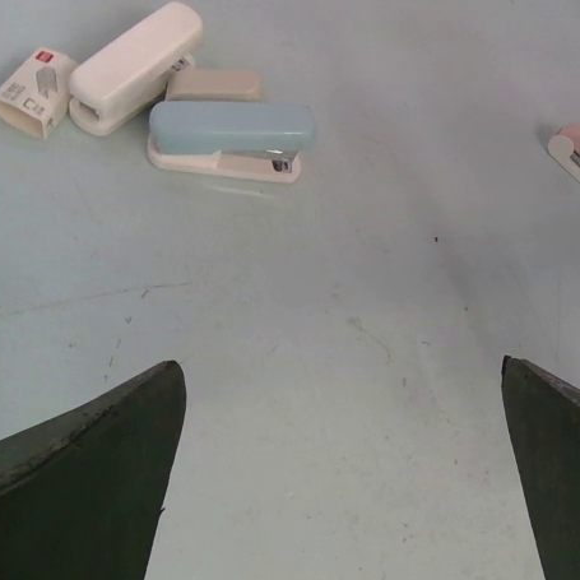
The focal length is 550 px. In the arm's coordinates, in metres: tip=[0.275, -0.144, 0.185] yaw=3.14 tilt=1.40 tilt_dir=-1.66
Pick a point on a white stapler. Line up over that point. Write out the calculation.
White stapler: at (117, 82)
Spot straight below the gripper: (205, 486)
Offset right in the image ≈ -0.087 m
Offset up in the image ≈ 0.223 m
Image right, in the arm's axes = (cos(yaw), sin(yaw)) = (cos(3.14), sin(3.14)) = (-1.000, 0.002)
Image up, in the arm's axes = (-sin(yaw), cos(yaw)) = (-0.002, -1.000)
Move = offset right × image right + offset up × image up = -0.087 × (-1.000, 0.002) + 0.223 × (-0.002, -1.000) = (0.087, -0.223) m
Target = tip + move = (0.275, -0.144) + (0.087, -0.223) = (0.362, -0.367) m
Length of the move = √(0.087² + (-0.223)²) = 0.239 m
Lined up before moving (within 0.02 m)? 0.239 ≥ 0.02, so no
